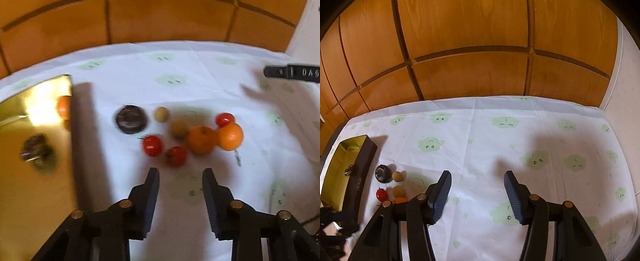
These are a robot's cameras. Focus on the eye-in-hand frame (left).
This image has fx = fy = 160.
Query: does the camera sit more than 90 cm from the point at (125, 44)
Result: no
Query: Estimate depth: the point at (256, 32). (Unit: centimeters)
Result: Depth: 46.3 cm.
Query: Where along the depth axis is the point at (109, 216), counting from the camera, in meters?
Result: Estimated at 0.070 m.
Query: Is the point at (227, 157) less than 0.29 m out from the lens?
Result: yes
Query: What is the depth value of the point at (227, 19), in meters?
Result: Around 0.417 m.
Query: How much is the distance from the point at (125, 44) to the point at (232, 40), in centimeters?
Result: About 37.5 cm.
